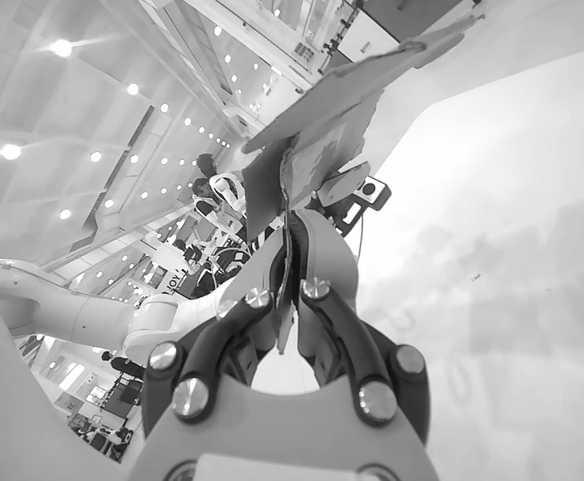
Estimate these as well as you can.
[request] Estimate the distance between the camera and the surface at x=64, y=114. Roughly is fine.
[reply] 3.9 metres.
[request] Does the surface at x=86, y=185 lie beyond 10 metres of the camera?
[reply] No.
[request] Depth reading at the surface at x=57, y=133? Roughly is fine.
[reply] 3.9 metres.
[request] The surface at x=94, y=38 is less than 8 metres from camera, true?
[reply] Yes.
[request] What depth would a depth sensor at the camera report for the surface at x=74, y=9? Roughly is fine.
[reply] 3.1 metres.
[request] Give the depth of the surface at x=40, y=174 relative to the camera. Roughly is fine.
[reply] 4.0 metres.
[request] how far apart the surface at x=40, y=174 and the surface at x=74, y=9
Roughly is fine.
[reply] 2.7 metres.
